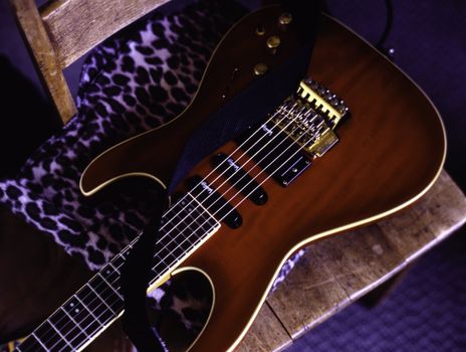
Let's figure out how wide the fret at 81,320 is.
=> about 50 mm
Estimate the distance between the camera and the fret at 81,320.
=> about 871 mm
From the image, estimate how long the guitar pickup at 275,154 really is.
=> about 88 mm
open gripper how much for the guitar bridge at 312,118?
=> about 100 mm
